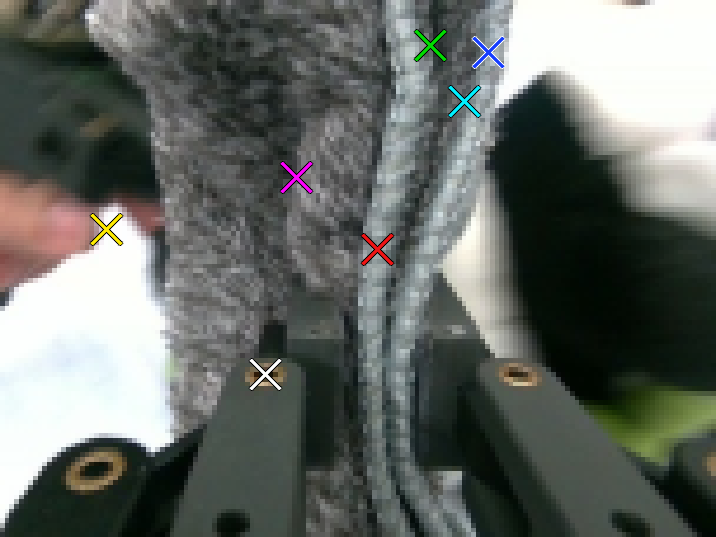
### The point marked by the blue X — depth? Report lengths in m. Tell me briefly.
Looks like 0.072 metres.

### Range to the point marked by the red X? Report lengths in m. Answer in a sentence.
Its depth is about 0.079 metres.

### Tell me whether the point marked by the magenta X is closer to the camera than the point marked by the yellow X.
Yes

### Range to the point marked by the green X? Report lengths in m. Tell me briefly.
Estimated at 0.074 metres.

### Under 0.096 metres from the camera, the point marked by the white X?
Yes

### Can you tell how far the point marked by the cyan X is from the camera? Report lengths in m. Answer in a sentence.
It's roughly 0.074 metres from the lens.

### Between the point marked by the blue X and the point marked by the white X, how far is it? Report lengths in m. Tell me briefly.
About 0.058 metres, straight-line.

